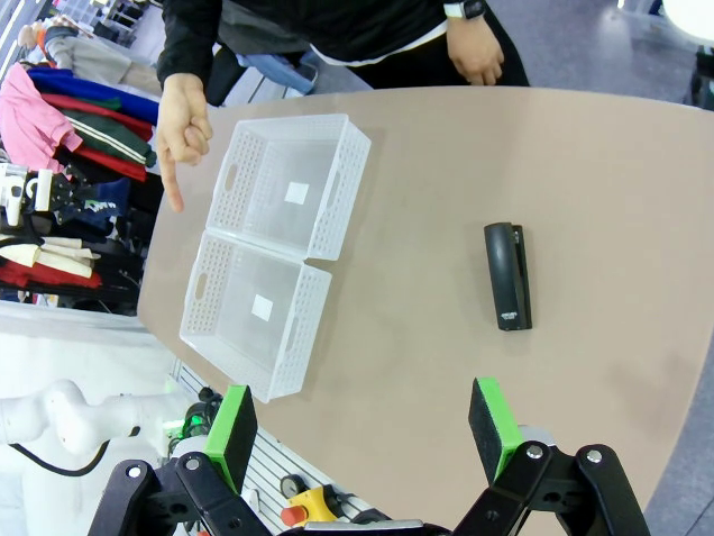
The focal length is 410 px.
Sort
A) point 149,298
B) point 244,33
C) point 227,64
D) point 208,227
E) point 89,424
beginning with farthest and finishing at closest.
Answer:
point 227,64 → point 244,33 → point 149,298 → point 89,424 → point 208,227

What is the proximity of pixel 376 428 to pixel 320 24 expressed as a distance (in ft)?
2.016

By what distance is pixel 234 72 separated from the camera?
1960 millimetres

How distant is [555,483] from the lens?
0.083 m

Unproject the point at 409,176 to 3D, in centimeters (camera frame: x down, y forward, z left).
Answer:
(-12.7, 55.7, -7.3)

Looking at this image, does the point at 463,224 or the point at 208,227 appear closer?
the point at 463,224

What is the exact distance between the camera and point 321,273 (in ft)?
1.927

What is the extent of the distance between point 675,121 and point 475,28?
314 millimetres

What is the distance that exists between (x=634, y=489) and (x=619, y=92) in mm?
1372

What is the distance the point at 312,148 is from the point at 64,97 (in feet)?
5.283

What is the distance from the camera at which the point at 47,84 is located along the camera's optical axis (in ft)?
4.547

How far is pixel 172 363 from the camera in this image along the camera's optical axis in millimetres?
2158

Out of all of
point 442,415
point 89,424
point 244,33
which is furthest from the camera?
point 244,33

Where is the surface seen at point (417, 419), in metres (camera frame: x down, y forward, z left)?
(0.191, 0.489, -0.076)

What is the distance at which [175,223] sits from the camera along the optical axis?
96.8cm

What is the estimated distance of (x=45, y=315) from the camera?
5.766ft

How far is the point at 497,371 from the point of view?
1.436 feet

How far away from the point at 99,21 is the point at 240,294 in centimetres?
599.0

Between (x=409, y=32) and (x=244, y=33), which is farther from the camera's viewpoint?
(x=244, y=33)

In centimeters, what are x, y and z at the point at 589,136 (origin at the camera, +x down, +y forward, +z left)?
(-15.5, 40.7, -27.2)

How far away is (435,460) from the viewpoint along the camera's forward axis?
462mm

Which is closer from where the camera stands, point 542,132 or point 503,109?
point 542,132

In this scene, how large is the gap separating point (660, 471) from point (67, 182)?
41.32 inches
